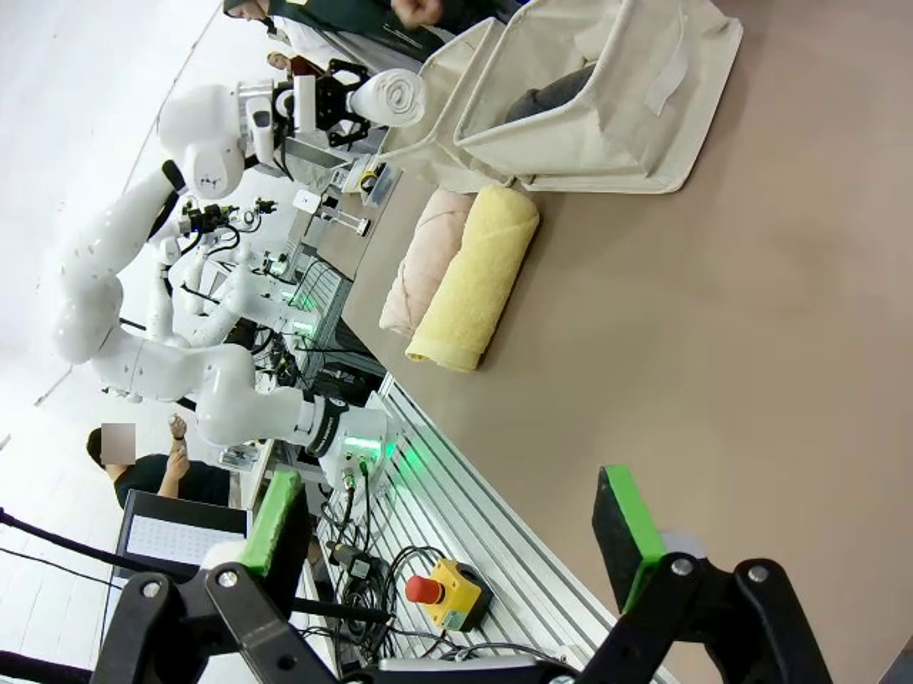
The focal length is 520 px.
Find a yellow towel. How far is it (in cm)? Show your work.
Location: (471, 278)
Edge pixels: (439, 366), (518, 192)
Size in pixels = √((518 - 439)² + (366 - 192)²) = 191 px
True size ≈ 21.2 cm
Depth = focal length × true size / size in pixels = 520 × 21.2 / 191 = 57.7 cm
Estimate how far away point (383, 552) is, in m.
0.938
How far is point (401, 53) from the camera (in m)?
1.734
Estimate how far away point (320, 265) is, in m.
2.575
